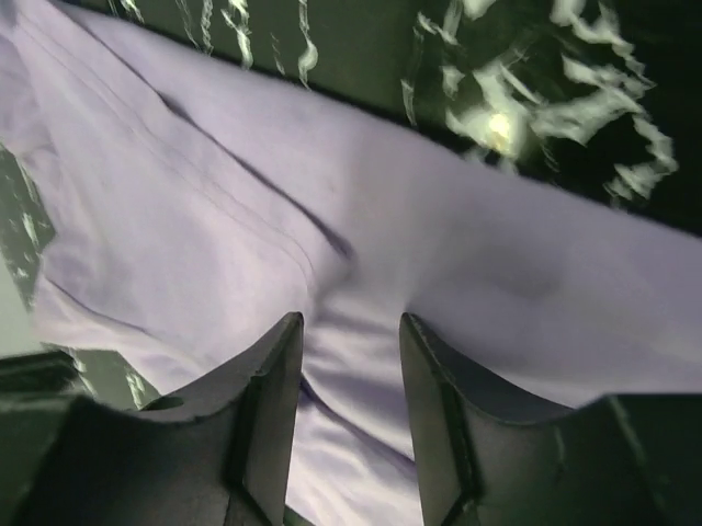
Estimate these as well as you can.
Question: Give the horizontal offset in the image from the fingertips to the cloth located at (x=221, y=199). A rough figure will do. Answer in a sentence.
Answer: To be in line with the cloth located at (x=221, y=199), the fingertips should slide 54 mm to the left.

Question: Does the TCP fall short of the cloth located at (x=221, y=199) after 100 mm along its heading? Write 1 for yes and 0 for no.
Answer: 0

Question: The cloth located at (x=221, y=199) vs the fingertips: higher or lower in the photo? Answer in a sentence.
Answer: In the photo, the cloth located at (x=221, y=199) appears higher than the fingertips.

